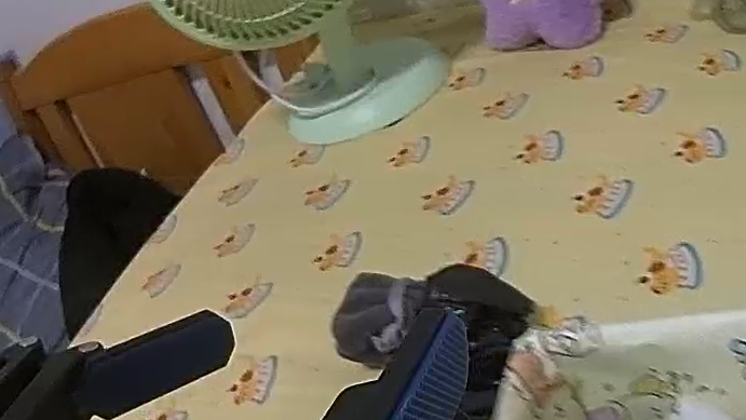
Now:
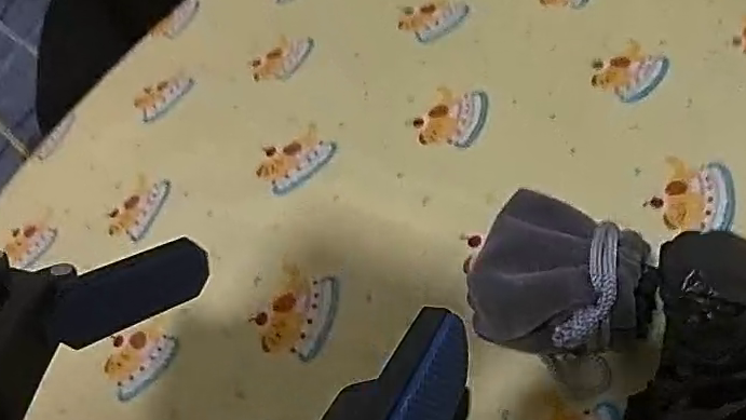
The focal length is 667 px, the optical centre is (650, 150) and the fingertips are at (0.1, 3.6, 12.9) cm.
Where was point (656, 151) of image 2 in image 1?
[461, 240]
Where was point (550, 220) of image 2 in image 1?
[372, 285]
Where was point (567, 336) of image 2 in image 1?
[383, 344]
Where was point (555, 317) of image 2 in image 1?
[372, 333]
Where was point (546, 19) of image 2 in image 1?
[397, 176]
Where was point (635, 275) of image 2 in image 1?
[417, 302]
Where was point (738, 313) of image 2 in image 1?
[468, 308]
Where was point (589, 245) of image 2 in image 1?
[389, 291]
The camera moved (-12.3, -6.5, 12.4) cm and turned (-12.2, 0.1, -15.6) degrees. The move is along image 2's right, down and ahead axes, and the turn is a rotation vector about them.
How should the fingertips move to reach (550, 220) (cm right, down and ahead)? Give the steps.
Match in image 1: (372, 285)
Lens distortion: too large to triangulate
Estimated depth ≈ 21.4 cm
Right of the camera = (x - centre x) * depth / focal length = (550 - 650) * 21.4 / 667 = -3.2 cm
Down from the camera = (y - centre y) * depth / focal length = (220 - 150) * 21.4 / 667 = 2.2 cm
Offset = (right, down, depth) - fingertips = (-3.2, 2.2, 21.4) - (0.1, 3.6, 12.9) = (-3.3, -1.4, 8.5) cm
Would closing now pinch that exact spot? no
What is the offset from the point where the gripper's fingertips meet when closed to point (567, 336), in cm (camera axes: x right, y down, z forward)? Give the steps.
Match in image 1: (383, 344)
Lens distortion: large, but it has little effect on this depth
With the camera's turn undone = (383, 344) rotated by (12.2, -0.1, 15.6) degrees = (366, 123)
Shift in y = 123 - 336 = -213 px
Pixels from centre = 123 - 150 = -27 px
Depth = (focal length * move down - pixels from centre * move ahead) / shift = (667 * (-6.5) - (-27) * 12.4) / (-213) = (-4335.5 - (-334.8)) / (-213) = -4000.7 / (-213) = 18.8 cm
Right of the camera ≈ -2.4 cm
Down from the camera ≈ 5.4 cm
Offset = (right, down, depth) - fingertips = (-2.4, 5.4, 18.8) - (0.1, 3.6, 12.9) = (-2.5, 1.8, 5.9) cm
Would closing now pinch that exact spot? no
